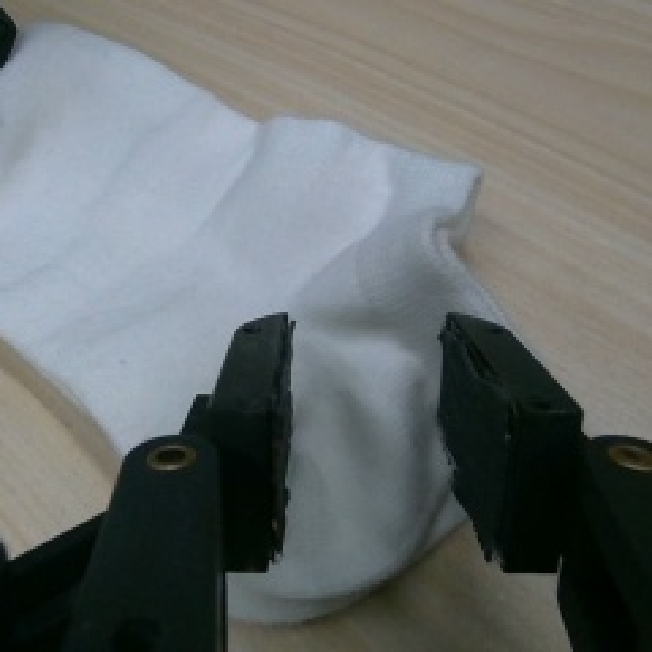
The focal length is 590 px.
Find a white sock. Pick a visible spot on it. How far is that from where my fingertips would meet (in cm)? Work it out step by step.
Where the fingertips would meet: pixel (363, 360), depth: about 11.2 cm
White sock: pixel (142, 221), depth: about 13.4 cm
Forward = object depth - fingertip depth = 13.4 - 11.2 = 2.2 cm
Right of the fingertips: about -4.8 cm
Down from the fingertips: about -3.0 cm
Total distance = sqrt(forward^2 + right^2 + down^2) = sqrt(2.2^2 + (-4.8)^2 + (-3.0)^2) = 6.1 cm
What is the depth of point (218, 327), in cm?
11.0
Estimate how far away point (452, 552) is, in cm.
9.5
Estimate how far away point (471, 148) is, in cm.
14.9
